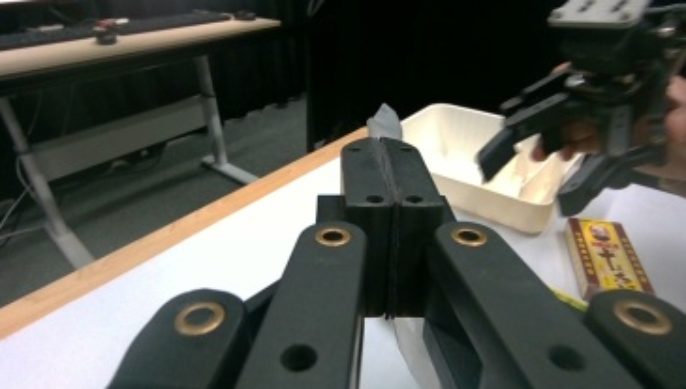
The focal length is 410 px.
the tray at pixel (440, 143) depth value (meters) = 0.677
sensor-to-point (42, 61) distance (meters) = 1.057
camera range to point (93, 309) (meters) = 0.418
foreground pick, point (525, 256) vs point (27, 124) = point (525, 256)
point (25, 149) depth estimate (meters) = 1.428
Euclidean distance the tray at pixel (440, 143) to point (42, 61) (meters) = 1.048
